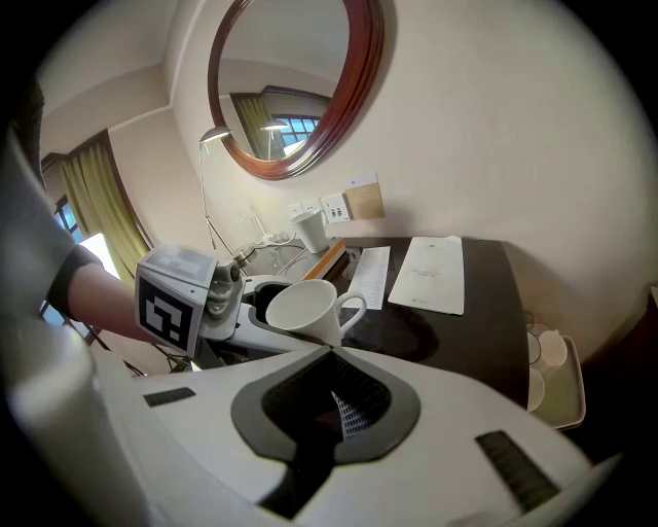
Looking at the cup at pixel 300,307 and the spot at pixel 419,230, the camera sits closer to the cup at pixel 300,307.
Looking at the spot at pixel 292,206 and the spot at pixel 330,245, the camera sits closer to the spot at pixel 330,245.
Looking at the spot at pixel 389,244 and the spot at pixel 406,335, the camera sits closer to the spot at pixel 406,335.
Looking at the spot at pixel 292,258 and the spot at pixel 190,289, the camera sits closer to the spot at pixel 190,289.
The 3D distance between the cup at pixel 300,307 and the spot at pixel 406,335 comes to 14.5 centimeters.
distance from the spot at pixel 389,244 to the spot at pixel 419,230 is roughly 8.9 centimeters
In the real scene, the spot at pixel 330,245 and the spot at pixel 292,258 are separated by 18.4 centimeters, point to point.
